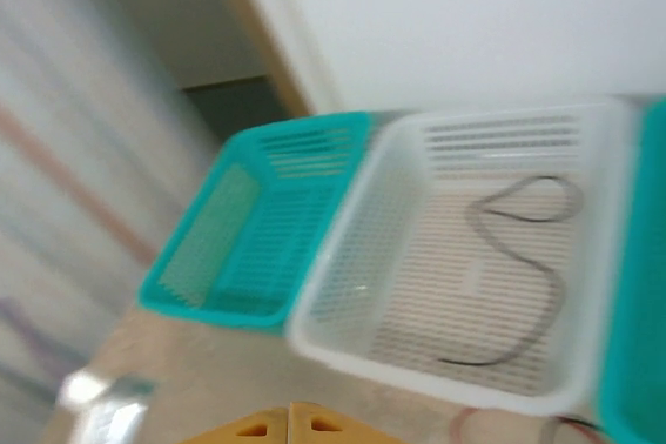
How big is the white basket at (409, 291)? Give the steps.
Actual span: about 27.1 cm
Opposite edges: (336, 219), (616, 265)
Apparent span = sqrt((616 - 336)^2 + (265 - 219)^2) = 284 px
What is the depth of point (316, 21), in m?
0.682
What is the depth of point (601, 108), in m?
0.464
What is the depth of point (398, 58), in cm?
66.7
